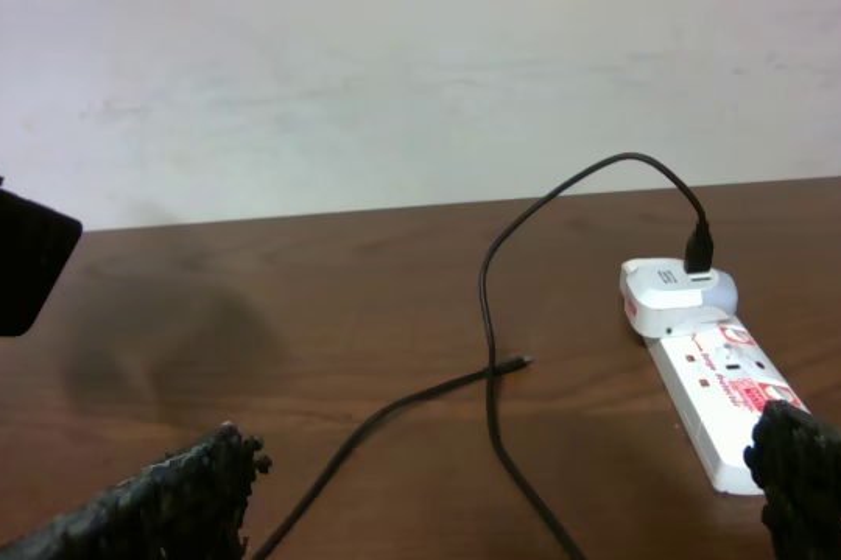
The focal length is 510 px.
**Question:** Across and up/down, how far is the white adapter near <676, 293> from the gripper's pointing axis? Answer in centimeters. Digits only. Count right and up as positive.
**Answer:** (12.3, -7.3)

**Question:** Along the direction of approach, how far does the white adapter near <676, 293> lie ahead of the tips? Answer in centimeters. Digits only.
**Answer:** 22.1

